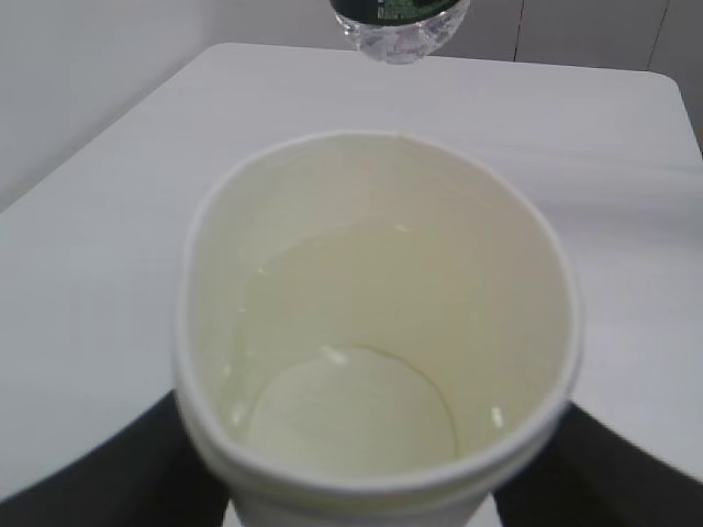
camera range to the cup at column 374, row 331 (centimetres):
14
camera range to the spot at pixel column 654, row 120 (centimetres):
56
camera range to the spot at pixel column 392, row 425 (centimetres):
14
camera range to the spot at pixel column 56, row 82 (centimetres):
53
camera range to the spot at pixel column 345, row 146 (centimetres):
11
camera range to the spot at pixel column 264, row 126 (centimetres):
59
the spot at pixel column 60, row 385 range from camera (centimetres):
34
